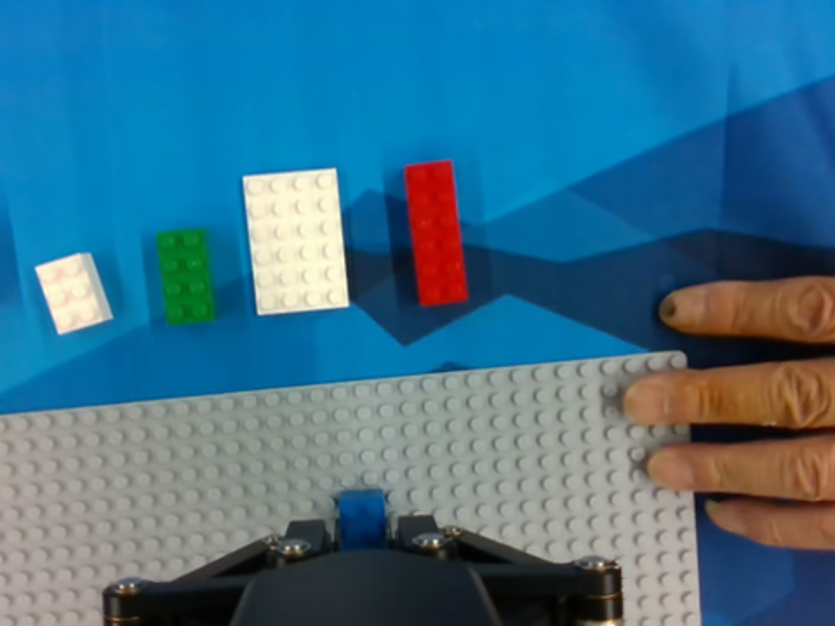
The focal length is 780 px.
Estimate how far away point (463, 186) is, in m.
0.273
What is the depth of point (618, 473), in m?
0.283
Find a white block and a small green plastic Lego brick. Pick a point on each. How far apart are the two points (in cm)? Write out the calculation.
White block: pixel (296, 233), depth ≈ 27.1 cm
Small green plastic Lego brick: pixel (183, 244), depth ≈ 26.5 cm
Offset in the image plane ≈ 3.8 cm
Depth offset = 27.1 - 26.5 = 0.6 cm
Total distance = √(offset in the image plane² + depth offset²) = √(3.8² + 0.6²) = 3.8 cm
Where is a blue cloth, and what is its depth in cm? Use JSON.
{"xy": [660, 127], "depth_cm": 27.1}
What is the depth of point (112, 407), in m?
0.280
